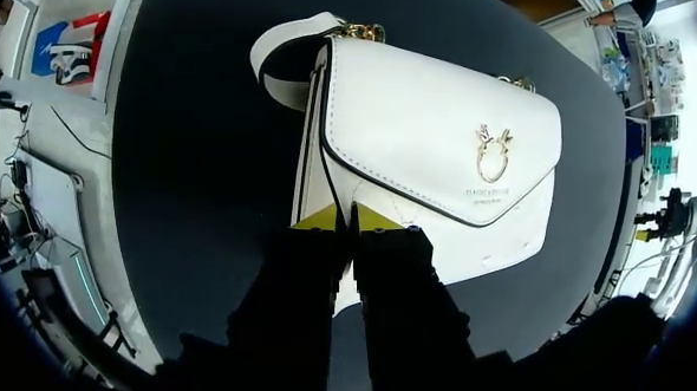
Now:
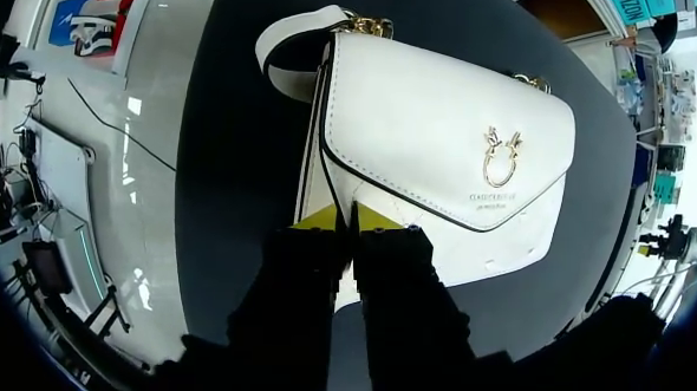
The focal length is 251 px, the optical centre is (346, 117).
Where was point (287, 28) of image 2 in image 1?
moved
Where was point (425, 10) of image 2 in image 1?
out of view
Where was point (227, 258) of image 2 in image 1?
[162, 249]
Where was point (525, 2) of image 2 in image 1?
out of view
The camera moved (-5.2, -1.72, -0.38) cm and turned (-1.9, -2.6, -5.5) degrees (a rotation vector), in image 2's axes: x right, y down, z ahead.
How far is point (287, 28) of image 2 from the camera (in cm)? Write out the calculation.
Same point in image 1: it moved, so can't triangulate
Depth ≈ 13.8 cm
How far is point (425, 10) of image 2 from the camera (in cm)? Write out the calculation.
Same point in image 1: out of view, so can't triangulate
Depth ≈ 17.0 cm
